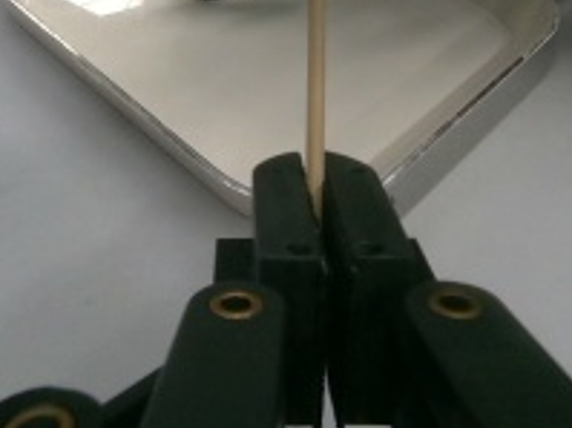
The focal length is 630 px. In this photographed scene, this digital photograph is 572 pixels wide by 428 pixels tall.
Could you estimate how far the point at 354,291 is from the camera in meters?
0.077

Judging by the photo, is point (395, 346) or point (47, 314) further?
point (47, 314)

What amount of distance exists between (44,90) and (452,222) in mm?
122

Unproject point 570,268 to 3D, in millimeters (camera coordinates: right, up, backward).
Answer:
(75, -14, -172)

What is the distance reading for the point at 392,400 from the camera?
0.259ft

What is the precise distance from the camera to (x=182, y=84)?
18.5 centimetres

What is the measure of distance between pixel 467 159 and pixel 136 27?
4.40 inches

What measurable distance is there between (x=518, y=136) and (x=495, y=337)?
148 mm

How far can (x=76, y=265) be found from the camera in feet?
0.479

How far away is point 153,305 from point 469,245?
0.085 metres

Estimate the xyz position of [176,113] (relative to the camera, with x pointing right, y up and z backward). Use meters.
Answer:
(-0.032, 0.029, -0.178)

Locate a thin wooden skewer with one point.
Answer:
(314,56)

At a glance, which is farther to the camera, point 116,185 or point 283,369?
point 116,185

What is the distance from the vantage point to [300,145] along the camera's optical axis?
0.179 metres

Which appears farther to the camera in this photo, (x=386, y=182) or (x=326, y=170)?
(x=386, y=182)

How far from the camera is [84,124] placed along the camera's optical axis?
0.171 metres

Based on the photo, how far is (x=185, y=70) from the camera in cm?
18.8

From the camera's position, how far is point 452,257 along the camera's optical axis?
6.60 inches
